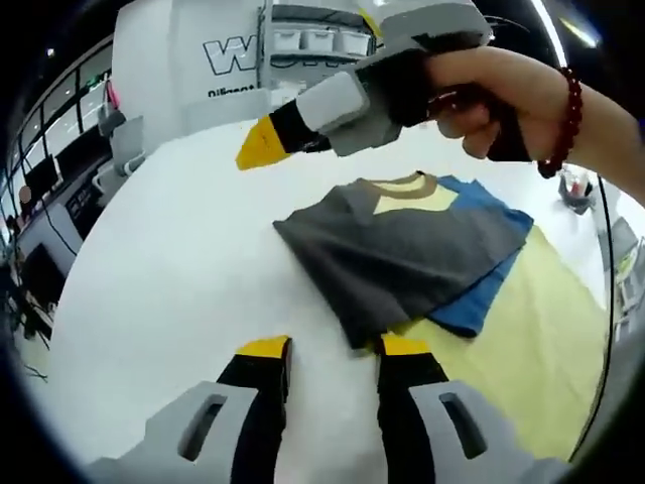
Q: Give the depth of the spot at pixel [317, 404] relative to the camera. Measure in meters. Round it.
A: That's 0.10 m.
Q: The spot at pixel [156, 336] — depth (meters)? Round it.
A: Depth: 0.12 m.
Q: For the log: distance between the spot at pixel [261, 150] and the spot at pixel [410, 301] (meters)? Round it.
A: Close to 0.14 m.
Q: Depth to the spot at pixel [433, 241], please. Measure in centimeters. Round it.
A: It's roughly 20 cm from the lens.
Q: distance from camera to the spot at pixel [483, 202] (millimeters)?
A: Approximately 271 mm.
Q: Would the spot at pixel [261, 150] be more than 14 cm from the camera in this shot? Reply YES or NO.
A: NO
